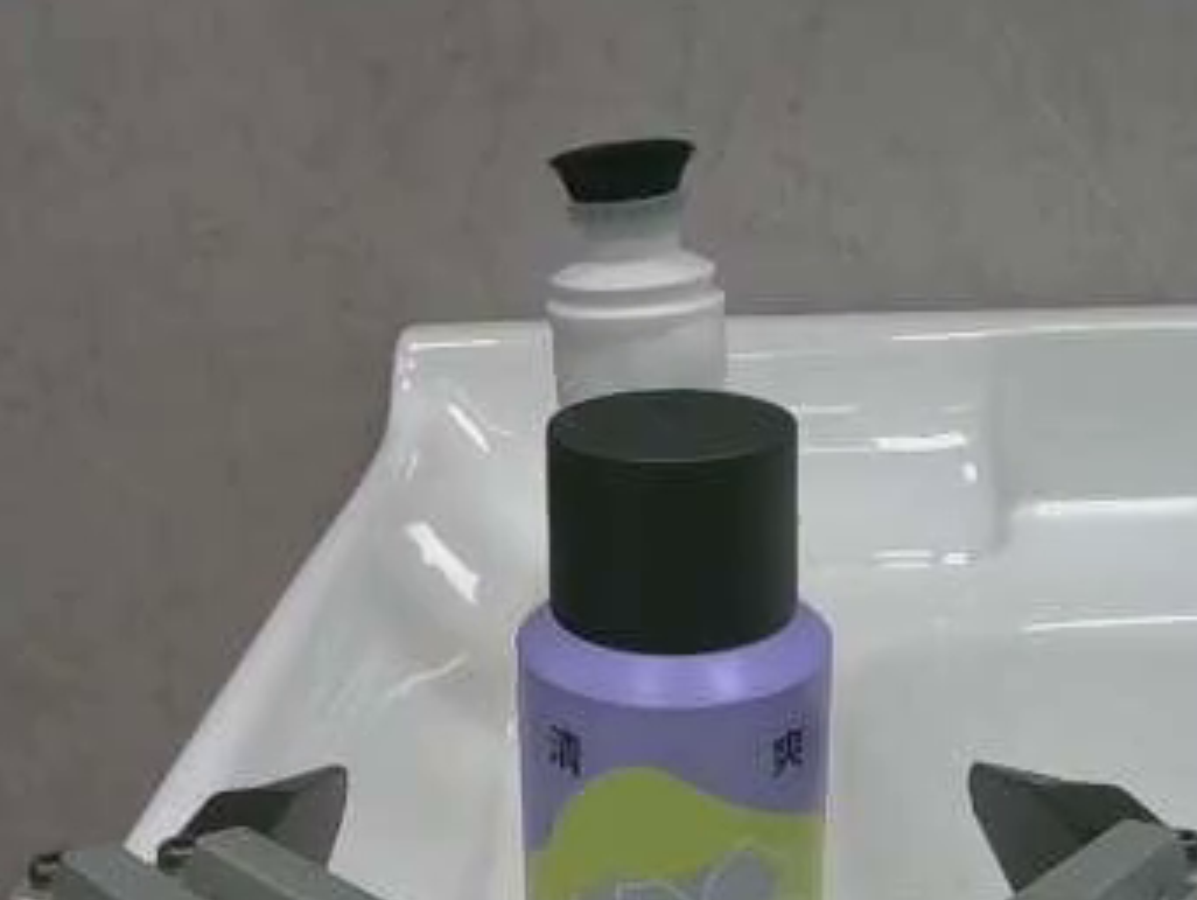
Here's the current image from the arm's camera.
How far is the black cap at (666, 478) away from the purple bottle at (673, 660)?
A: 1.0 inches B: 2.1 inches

A

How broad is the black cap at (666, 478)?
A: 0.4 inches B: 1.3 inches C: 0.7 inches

B

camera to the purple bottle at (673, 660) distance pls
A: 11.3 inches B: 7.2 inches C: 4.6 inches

B

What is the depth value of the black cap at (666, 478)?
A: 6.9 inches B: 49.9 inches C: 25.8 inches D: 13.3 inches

A

